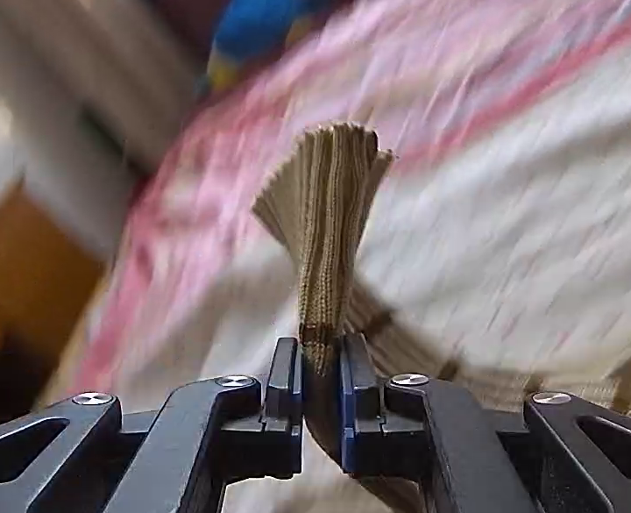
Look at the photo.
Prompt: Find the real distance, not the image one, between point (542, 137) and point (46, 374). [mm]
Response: 1237 mm

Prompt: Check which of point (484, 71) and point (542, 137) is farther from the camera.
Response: point (484, 71)

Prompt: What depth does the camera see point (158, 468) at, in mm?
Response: 74 mm

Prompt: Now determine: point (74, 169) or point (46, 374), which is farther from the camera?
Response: point (74, 169)

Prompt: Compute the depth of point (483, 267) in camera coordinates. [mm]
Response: 445 mm

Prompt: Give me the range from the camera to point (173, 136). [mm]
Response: 2293 mm

